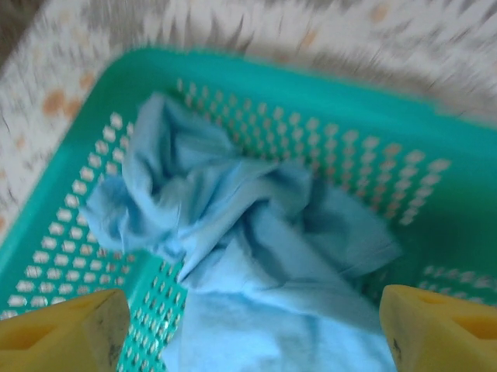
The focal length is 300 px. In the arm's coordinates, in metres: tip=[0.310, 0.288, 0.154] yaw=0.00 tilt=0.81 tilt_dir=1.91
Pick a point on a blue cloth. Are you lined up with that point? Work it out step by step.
Blue cloth: pixel (273, 243)
Where the gripper would land, going straight down: (294, 294)
Gap right in the image ≈ -0.012 m
Gap up in the image ≈ 0.026 m
Image right, in the arm's axes = (cos(yaw), sin(yaw)) = (cos(0.00), sin(0.00)) = (1.000, 0.000)
Image up, in the arm's axes = (-sin(yaw), cos(yaw)) = (0.000, 1.000)
Move = gap right * image right + gap up * image up = -0.012 * (1.000, 0.000) + 0.026 * (0.000, 1.000) = (-0.012, 0.026) m
Goal = tip + move = (0.310, 0.288) + (-0.012, 0.026) = (0.298, 0.314) m
Distance to move = sqrt((-0.012)^2 + 0.026^2) = 0.029 m
Lined up (within 0.02 m)? 0.029 >= 0.02, so no
